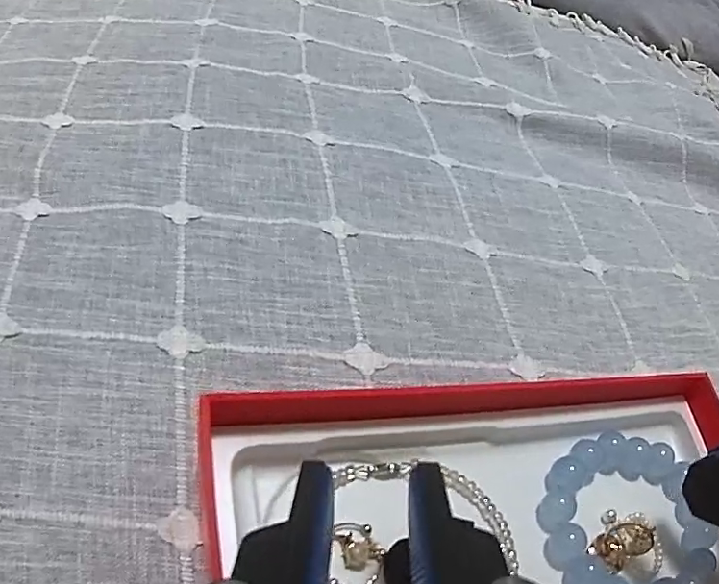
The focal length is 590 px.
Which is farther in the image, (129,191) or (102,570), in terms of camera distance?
(129,191)

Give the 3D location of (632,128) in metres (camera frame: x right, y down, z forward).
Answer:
(0.202, -0.126, 0.399)

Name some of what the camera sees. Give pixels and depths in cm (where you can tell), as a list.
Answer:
- blue bead bracelet (573, 473)
- gold ornament (620, 545): 16.0 cm
- red box (711, 401): 18.8 cm
- clear bead necklace (492, 507)
- white grid (204, 161): 28.2 cm

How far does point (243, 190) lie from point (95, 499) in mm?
159

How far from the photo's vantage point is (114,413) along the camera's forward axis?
18.7 centimetres

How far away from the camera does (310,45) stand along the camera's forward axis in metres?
0.40

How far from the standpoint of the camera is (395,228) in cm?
28.4

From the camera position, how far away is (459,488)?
0.534 ft

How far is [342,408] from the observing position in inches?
6.08

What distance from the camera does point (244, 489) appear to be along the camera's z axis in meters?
0.14

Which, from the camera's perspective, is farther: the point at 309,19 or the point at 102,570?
the point at 309,19

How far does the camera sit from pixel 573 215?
0.34m

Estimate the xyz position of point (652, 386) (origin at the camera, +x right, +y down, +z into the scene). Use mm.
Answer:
(102, 32, 188)

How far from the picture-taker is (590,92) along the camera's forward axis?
0.48 metres

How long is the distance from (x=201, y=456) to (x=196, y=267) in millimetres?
121

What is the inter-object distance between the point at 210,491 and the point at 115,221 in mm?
157

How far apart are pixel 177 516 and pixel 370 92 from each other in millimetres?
288

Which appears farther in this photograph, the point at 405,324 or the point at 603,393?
the point at 405,324
